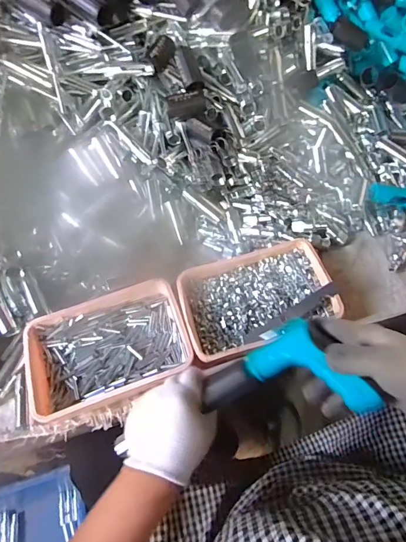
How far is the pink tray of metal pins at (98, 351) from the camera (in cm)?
51.2
